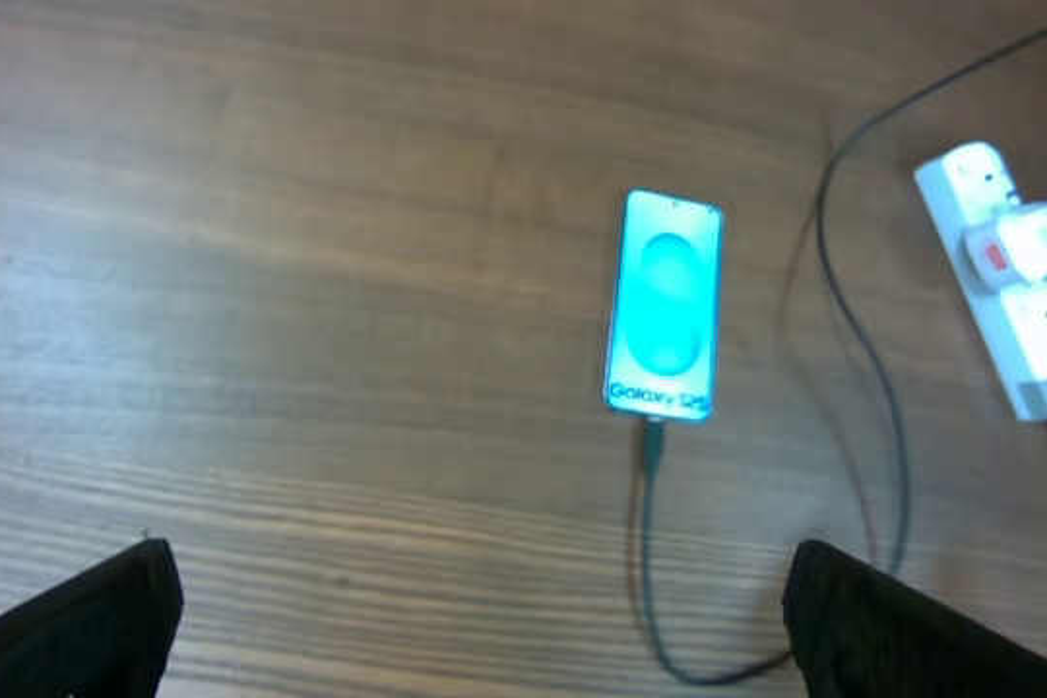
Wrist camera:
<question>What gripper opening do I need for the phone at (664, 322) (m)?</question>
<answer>~0.069 m</answer>
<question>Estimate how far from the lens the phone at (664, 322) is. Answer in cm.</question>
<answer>~39.8 cm</answer>
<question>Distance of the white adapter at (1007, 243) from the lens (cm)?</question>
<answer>~41.6 cm</answer>
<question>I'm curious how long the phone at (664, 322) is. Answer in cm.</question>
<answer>~14.4 cm</answer>
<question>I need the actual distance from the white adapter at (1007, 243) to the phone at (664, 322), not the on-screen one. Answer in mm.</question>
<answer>~243 mm</answer>
